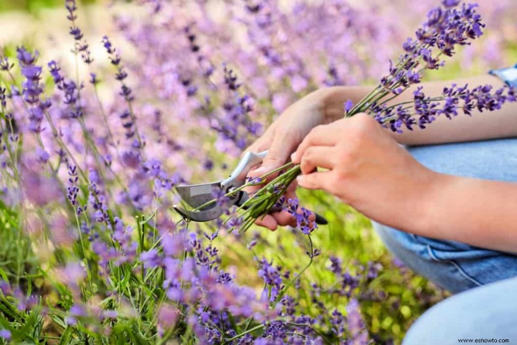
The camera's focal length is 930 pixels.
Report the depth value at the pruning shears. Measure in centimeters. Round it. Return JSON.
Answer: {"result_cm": 97}
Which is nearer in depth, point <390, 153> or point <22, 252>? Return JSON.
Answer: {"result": "point <390, 153>"}
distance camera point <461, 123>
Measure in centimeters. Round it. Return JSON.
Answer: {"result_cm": 114}
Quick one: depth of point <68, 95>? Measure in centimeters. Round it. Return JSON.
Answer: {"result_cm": 108}
